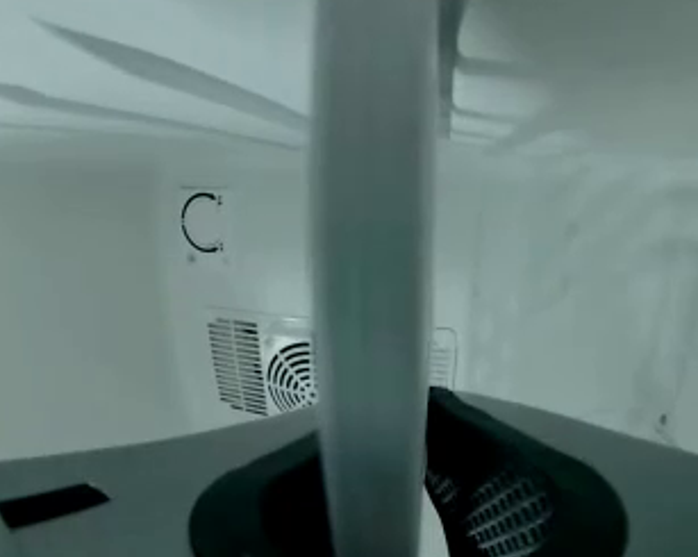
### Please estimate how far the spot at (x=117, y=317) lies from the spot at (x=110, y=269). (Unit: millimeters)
38

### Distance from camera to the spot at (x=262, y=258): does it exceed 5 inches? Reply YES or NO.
YES

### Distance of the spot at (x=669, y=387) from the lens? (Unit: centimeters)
17.2

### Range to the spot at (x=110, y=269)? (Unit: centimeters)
25.5

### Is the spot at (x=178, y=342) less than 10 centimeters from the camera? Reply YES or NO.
NO

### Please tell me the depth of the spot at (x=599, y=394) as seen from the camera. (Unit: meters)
0.208

